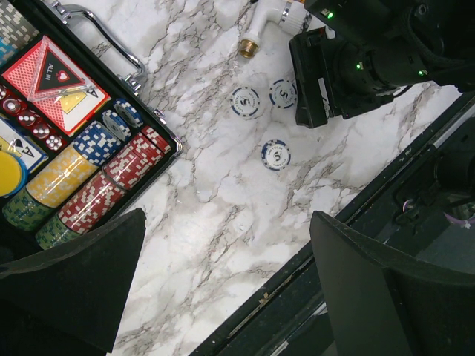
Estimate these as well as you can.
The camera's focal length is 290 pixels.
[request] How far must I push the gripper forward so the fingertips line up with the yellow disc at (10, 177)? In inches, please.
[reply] Estimated 4.8 inches.
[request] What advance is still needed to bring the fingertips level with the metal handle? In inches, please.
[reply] 10.6 inches or so.
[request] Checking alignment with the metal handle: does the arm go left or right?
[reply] Left, that's it.
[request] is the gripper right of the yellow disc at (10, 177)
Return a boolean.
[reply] true
